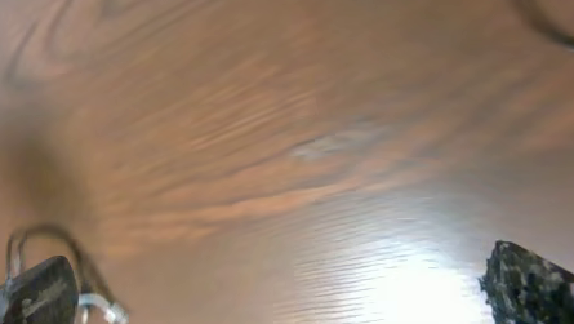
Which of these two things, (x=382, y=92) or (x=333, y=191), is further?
(x=333, y=191)

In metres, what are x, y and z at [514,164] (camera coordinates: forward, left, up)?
(0.284, -0.150, -0.001)

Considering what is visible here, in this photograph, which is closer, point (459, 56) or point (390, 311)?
point (459, 56)

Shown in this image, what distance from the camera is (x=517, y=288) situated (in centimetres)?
8.6

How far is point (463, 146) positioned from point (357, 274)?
0.436ft

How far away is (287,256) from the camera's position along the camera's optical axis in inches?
14.83

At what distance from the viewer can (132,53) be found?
1.341 ft

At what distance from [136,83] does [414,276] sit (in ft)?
1.03

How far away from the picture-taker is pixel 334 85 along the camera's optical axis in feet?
1.07

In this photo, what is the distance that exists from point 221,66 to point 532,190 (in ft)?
0.84

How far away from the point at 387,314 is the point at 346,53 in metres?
0.21

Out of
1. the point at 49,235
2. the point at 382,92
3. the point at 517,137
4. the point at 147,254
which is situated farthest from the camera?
the point at 49,235

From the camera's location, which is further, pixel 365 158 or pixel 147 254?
pixel 147 254

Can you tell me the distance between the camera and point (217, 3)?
35.5 cm

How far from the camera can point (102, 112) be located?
444 mm

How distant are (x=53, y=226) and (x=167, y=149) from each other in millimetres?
228

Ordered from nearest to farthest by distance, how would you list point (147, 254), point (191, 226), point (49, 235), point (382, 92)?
1. point (382, 92)
2. point (191, 226)
3. point (147, 254)
4. point (49, 235)

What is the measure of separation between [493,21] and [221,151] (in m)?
0.24

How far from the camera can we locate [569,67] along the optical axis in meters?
0.26

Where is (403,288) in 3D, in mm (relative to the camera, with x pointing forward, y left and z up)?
(336, -90, -98)

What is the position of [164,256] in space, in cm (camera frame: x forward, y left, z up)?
(44.4, 13.0, -10.0)

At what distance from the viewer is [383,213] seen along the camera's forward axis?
33.0 cm

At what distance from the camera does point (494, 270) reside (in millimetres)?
96
